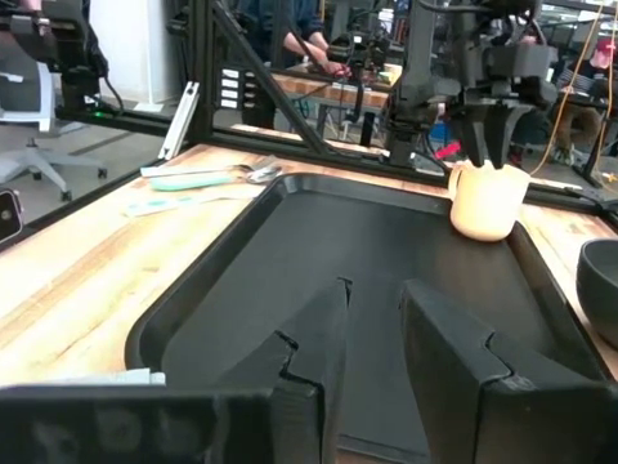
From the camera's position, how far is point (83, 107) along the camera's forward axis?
0.811m

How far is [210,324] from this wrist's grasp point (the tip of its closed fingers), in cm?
27.3

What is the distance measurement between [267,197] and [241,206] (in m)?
0.036

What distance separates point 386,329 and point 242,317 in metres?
0.127

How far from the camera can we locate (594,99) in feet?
10.895

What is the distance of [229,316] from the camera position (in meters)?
0.366

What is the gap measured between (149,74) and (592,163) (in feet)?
12.770

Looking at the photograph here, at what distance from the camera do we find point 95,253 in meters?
0.433

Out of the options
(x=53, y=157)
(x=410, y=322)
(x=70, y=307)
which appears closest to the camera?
(x=410, y=322)

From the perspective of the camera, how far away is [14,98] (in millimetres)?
2071

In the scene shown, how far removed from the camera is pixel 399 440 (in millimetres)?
274

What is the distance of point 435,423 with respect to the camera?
0.078 meters

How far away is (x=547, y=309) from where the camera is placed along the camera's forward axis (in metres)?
0.401

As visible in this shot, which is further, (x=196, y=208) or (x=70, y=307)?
(x=196, y=208)

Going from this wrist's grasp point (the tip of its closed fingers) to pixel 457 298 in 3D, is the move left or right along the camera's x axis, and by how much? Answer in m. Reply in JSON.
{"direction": "right", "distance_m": 0.133}

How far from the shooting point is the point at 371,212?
0.588 metres

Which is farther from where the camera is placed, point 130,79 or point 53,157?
point 130,79

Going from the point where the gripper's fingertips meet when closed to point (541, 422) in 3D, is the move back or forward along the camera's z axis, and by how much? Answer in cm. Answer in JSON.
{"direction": "back", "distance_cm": 6.5}

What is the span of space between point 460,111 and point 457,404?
1.568 feet

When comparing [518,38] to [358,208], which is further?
[358,208]

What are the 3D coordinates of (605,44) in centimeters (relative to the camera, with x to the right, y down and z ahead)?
(242.5, -153.4, 319.5)

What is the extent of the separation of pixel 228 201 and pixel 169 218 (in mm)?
85

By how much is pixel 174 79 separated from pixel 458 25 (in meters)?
4.074

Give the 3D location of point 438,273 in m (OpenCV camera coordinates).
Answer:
(0.144, 0.046, 0.456)

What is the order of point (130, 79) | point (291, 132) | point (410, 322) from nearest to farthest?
point (410, 322), point (291, 132), point (130, 79)

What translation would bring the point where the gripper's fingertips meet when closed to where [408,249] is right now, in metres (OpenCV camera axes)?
(0.102, 0.003, 0.394)

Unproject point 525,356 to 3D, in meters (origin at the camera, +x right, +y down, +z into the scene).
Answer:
(0.034, 0.020, 0.063)
